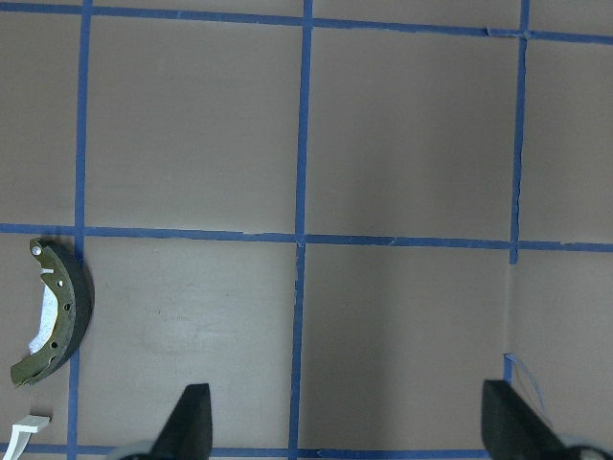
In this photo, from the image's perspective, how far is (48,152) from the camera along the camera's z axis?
18.91 inches

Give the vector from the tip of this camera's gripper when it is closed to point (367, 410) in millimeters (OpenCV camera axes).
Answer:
(53, 143, 338)

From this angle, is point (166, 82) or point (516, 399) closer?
point (516, 399)

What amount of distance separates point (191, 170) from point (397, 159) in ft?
0.753

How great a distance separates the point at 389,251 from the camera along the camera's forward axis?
0.498 meters

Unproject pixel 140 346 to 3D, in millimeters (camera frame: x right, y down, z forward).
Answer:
(-185, 126, 487)

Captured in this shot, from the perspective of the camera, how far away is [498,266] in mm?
503

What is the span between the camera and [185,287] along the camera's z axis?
488 mm

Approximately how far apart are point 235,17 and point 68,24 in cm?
18.0

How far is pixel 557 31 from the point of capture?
503 millimetres

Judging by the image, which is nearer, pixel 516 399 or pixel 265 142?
pixel 516 399

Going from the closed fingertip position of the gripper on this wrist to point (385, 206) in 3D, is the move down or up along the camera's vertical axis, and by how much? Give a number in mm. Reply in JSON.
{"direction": "up", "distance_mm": 86}

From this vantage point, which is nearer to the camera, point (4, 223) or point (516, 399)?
point (516, 399)

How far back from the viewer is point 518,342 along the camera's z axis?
1.657 feet

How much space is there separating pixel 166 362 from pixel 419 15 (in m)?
0.476

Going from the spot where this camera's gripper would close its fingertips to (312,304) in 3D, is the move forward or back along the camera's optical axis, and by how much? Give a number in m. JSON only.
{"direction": "forward", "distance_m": 0.334}

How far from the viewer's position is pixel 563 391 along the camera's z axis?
1.667ft

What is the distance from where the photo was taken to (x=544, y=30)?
1.650 ft

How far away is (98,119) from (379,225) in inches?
12.97

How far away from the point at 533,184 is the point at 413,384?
26.5 cm

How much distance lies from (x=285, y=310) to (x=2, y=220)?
322 mm

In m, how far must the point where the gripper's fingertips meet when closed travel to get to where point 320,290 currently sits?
0.335

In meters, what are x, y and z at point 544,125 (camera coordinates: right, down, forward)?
(0.267, -0.121, 0.504)

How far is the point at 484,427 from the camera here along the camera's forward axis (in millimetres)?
143

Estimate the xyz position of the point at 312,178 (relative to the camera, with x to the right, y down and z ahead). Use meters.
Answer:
(0.004, -0.059, 0.493)
